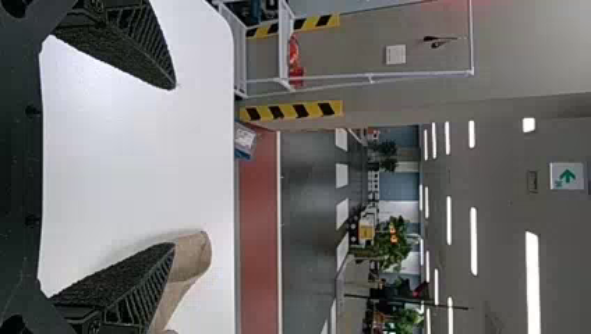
[request] What's nearer the camera in this picture, the surface at (527, 309) or the surface at (485, 141)?
[reply] surface at (527, 309)
[request] Depth of the surface at (209, 85) from the viewer? (in cm) Just the number.
[reply] 53
[request] Camera-wise, the surface at (450, 78) or the surface at (527, 280), which is closer?
[reply] surface at (450, 78)
[request] hey which is further back, the surface at (173, 105) or the surface at (544, 291)
[reply] surface at (544, 291)
